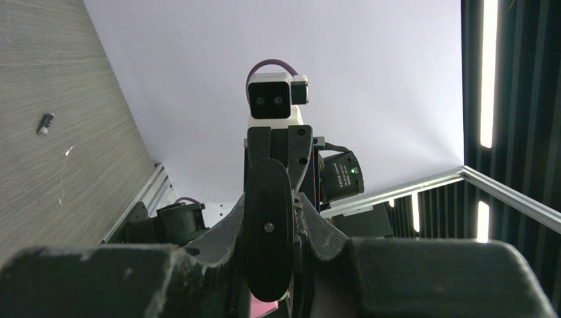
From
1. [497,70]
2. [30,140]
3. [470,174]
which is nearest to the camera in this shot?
[30,140]

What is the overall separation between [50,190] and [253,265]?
0.438 meters

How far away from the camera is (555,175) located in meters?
2.022

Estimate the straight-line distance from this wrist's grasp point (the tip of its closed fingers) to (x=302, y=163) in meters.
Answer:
0.099

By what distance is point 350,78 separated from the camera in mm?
802

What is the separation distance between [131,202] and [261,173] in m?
0.607

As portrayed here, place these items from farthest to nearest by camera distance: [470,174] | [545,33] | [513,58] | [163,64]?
[513,58], [545,33], [470,174], [163,64]

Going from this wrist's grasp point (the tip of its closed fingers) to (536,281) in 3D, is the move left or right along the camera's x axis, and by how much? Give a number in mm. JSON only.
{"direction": "right", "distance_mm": 33}

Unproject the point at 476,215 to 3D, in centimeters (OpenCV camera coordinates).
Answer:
(199.2, 56.6, 287.4)

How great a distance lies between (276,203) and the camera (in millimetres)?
89

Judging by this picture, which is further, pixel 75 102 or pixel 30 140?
pixel 75 102

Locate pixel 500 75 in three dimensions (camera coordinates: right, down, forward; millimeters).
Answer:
(1701, -654, 2185)

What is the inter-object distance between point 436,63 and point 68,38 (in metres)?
0.899

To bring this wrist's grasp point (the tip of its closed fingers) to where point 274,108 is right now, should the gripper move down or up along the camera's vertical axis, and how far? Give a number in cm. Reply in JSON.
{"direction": "up", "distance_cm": 7.0}

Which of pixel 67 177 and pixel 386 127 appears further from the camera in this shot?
pixel 386 127

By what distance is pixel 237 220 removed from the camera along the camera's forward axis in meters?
0.101

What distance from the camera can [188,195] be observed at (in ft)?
2.815

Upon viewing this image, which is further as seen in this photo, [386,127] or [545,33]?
[545,33]

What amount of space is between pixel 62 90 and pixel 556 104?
2.633 m

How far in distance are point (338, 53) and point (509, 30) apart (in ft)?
6.952

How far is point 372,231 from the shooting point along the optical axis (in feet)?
3.748

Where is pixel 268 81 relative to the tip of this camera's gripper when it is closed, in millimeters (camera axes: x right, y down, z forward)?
(-8, -93, 125)

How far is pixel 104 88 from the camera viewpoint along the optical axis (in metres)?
0.617

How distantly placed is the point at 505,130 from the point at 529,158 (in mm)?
297

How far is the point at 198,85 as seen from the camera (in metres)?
0.752

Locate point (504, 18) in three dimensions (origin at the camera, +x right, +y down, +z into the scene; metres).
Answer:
(1.619, -1.018, 2.044)

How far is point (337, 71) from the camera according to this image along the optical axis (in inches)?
31.12
